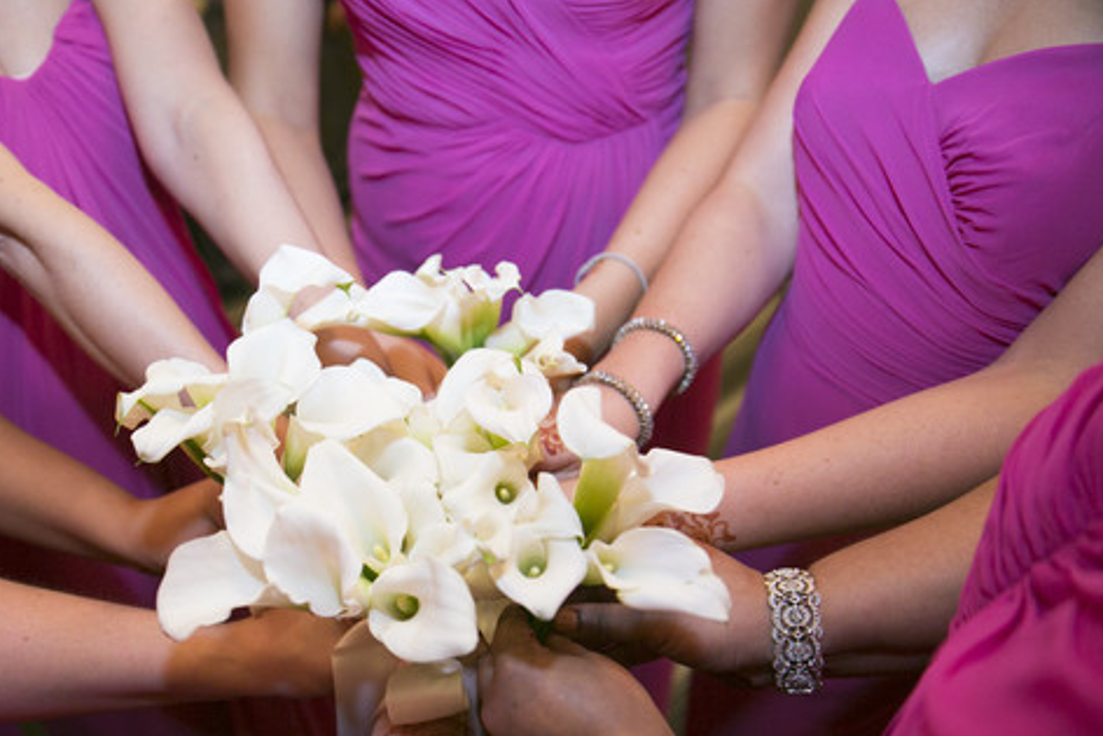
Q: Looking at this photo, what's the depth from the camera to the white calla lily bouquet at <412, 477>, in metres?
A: 0.500
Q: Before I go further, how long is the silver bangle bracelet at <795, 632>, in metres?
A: 0.064
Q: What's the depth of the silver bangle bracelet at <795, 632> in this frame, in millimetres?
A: 625
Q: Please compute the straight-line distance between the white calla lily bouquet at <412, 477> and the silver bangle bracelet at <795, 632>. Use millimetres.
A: 242
